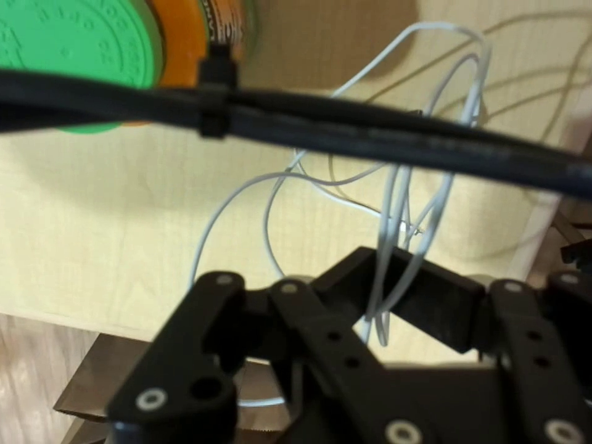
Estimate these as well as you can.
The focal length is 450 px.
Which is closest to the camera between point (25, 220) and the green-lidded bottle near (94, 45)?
The green-lidded bottle near (94, 45)
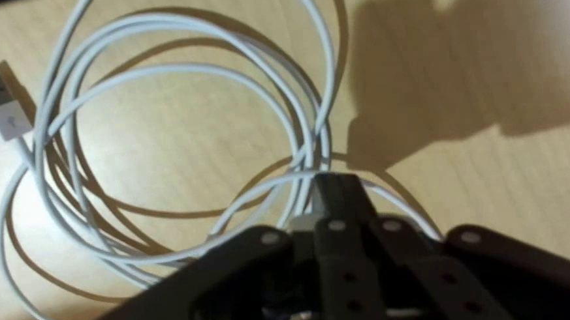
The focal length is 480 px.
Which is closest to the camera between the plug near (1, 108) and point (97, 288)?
The plug near (1, 108)
